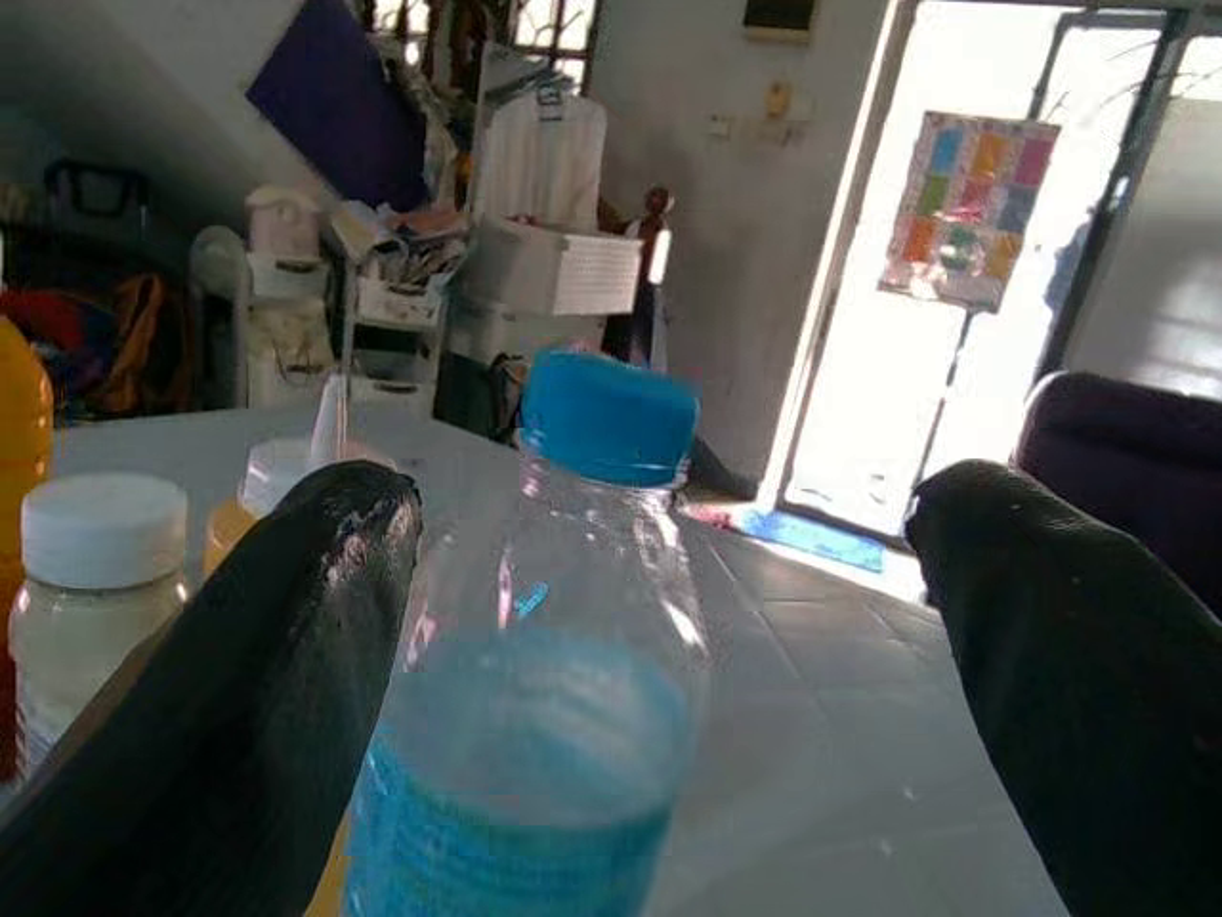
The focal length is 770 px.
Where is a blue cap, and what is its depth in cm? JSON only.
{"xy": [613, 421], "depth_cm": 12.9}
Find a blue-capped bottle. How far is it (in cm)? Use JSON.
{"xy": [531, 746], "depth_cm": 12.5}
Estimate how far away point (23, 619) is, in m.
0.201
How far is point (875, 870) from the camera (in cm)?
31.0
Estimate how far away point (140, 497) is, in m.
0.219
